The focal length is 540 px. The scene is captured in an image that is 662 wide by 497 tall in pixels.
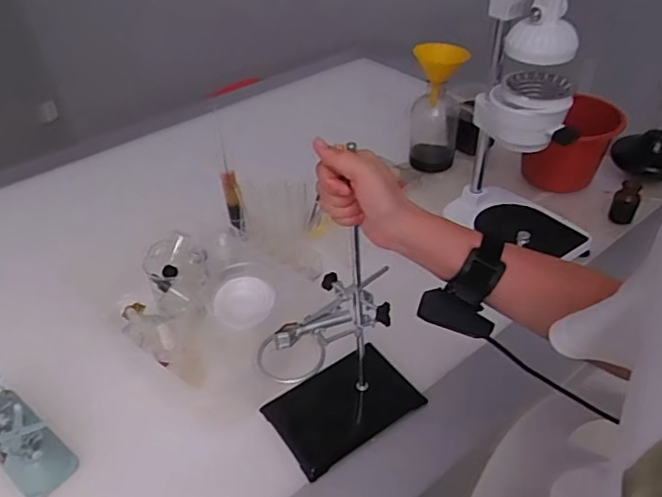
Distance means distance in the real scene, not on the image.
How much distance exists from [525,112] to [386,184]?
1.470 feet

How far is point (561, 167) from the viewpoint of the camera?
3.728 feet

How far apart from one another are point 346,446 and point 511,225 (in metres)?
0.548

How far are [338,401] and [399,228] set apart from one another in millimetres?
403

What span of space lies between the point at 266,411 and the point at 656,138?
3.244ft

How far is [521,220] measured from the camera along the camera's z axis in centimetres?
109.0

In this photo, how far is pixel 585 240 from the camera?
998 mm

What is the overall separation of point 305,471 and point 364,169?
16.23 inches

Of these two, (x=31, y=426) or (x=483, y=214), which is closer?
(x=31, y=426)

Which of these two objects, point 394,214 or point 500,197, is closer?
point 394,214

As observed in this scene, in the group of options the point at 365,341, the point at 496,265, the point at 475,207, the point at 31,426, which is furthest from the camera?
the point at 475,207

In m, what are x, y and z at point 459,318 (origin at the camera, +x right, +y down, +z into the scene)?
(0.126, 0.069, 0.534)

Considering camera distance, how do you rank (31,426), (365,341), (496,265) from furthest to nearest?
(365,341) → (31,426) → (496,265)

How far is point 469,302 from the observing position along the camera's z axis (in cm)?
53.2

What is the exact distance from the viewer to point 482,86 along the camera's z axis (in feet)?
4.689

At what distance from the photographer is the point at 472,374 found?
2.603 feet

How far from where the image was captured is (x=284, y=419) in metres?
0.819

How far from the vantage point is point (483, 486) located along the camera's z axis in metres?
0.682

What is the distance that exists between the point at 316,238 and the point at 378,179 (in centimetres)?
50.4

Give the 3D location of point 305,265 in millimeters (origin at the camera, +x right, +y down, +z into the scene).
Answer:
(-47, 31, 1004)

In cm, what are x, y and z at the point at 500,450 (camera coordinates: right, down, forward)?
(21.6, 25.8, 69.3)

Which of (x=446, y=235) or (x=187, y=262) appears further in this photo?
(x=187, y=262)

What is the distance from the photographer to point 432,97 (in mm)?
1203
